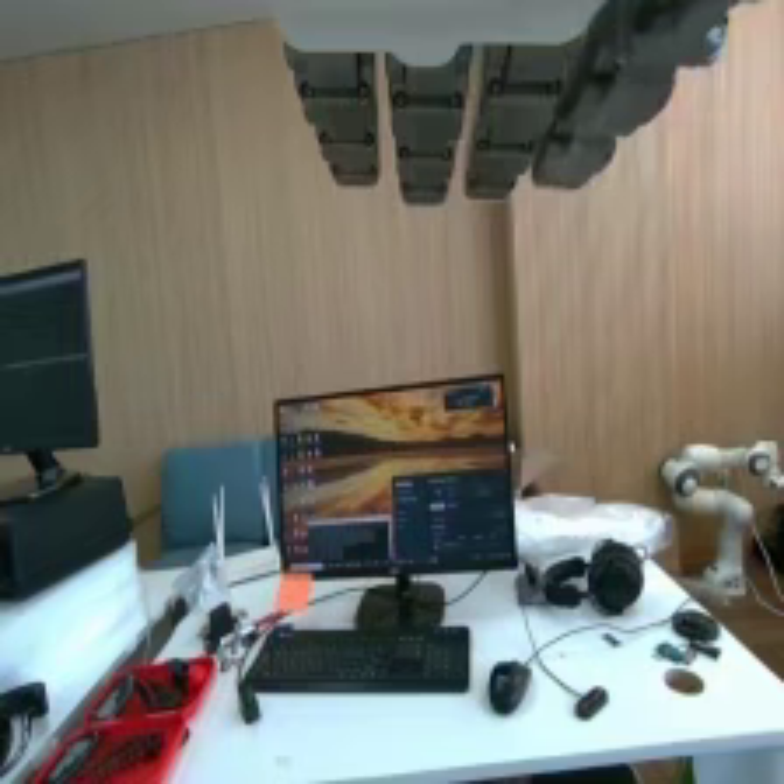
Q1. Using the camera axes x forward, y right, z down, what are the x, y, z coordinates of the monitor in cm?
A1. (108.0, 0.8, 16.0)

